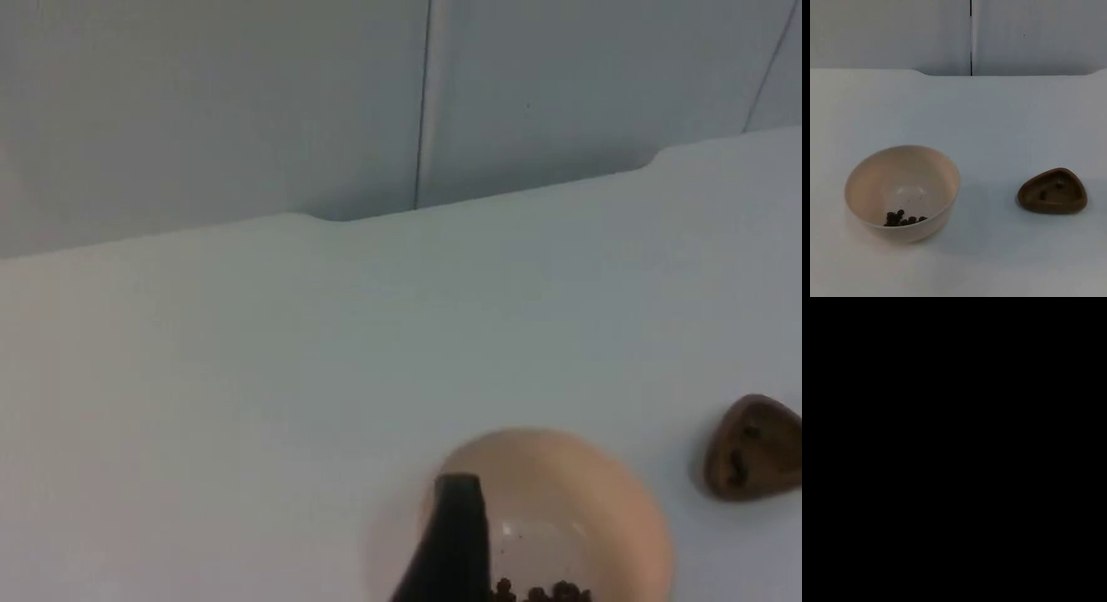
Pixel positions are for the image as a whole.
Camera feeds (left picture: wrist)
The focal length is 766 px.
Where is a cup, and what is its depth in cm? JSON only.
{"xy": [752, 447], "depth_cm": 56.8}
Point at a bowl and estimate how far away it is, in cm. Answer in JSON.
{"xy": [564, 490], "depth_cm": 49.6}
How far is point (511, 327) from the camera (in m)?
0.647
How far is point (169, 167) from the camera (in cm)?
65.4
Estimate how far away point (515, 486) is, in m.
0.500
